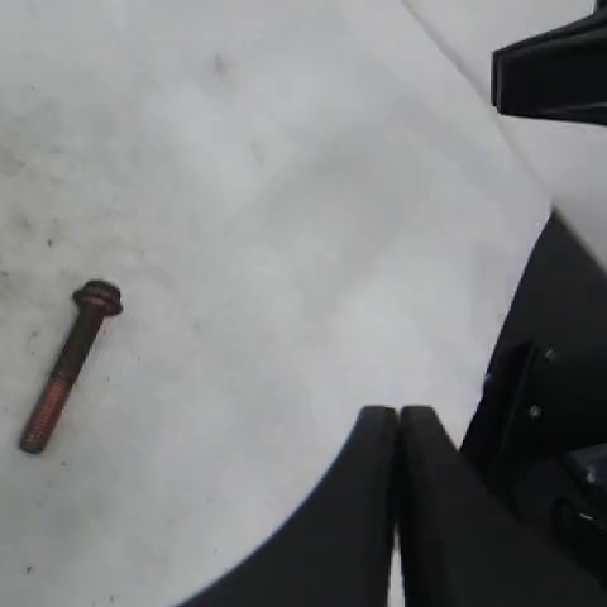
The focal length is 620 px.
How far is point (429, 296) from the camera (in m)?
0.48
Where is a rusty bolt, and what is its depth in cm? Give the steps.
Position in the image: (68, 368)
Endpoints: (19, 443), (109, 282)
Span in the image = √((109 - 19)² + (443 - 282)²) = 184 px
Physical span ≈ 7.5 cm
Depth = focal length × physical span / span in the image = 620 × 7.5 / 184 = 25.3 cm
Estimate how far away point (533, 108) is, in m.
0.25
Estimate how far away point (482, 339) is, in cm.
51.2
